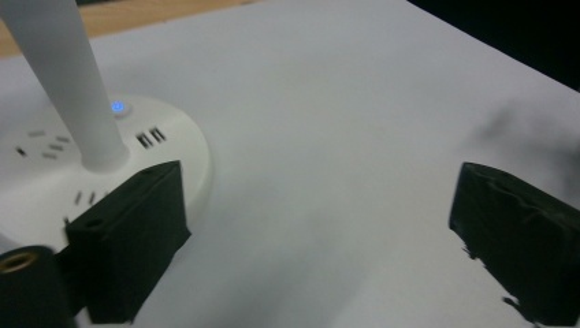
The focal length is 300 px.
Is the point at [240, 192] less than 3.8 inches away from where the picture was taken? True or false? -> false
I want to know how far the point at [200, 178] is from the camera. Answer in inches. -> In this image, the depth of the point at [200, 178] is roughly 7.0 inches.
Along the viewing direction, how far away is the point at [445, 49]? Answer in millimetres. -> Relative to the camera, the point at [445, 49] sits at a depth of 424 millimetres.
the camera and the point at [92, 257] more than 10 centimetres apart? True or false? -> false
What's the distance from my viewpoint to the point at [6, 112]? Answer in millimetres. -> From the viewpoint of this photo, the point at [6, 112] is 208 millimetres away.
